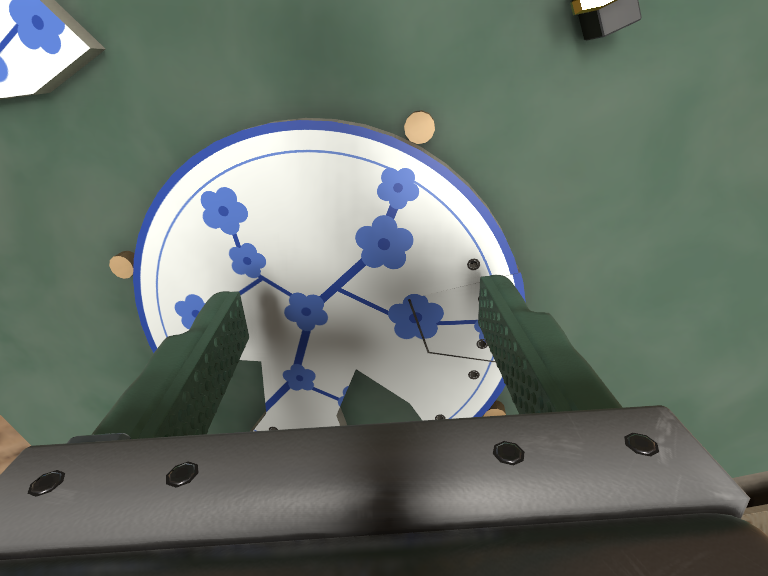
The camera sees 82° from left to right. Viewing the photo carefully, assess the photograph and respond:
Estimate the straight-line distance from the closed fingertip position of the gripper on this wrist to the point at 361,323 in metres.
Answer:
0.05

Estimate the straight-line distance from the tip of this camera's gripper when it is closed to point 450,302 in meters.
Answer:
0.06

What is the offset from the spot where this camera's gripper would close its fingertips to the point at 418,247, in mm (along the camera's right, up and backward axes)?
(23, 25, -30)

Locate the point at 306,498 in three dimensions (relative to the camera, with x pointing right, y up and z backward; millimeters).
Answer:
(-11, -30, -63)

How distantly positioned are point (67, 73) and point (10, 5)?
0.086 feet

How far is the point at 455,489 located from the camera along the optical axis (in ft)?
0.21

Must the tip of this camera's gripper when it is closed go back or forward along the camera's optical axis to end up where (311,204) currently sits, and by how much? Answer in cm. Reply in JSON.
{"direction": "forward", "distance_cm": 2.6}

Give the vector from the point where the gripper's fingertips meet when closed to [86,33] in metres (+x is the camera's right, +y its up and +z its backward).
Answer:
(-0.109, 0.108, -0.011)

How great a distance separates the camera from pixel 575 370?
0.11 meters

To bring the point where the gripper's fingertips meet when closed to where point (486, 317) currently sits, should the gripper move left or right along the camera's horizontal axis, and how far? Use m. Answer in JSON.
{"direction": "right", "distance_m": 0.043}

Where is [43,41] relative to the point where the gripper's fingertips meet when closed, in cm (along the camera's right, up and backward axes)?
(-12.3, 10.2, -0.7)

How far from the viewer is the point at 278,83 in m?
0.18

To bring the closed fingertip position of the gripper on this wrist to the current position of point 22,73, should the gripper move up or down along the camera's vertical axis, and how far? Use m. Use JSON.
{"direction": "up", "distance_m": 0.093}

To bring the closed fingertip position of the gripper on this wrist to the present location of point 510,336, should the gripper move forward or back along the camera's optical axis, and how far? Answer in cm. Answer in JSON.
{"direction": "back", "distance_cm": 3.7}

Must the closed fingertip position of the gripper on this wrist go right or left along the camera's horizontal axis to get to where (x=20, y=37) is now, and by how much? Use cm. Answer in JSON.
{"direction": "left", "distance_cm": 13.2}

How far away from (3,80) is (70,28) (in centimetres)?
3.9

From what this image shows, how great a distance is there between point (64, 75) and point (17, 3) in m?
0.03

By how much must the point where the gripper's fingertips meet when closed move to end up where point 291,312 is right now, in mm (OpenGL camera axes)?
(-37, -5, -51)

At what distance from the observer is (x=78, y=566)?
0.181 ft

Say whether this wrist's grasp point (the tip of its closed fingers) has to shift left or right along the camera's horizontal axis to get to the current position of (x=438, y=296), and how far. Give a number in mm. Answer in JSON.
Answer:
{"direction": "right", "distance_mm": 33}
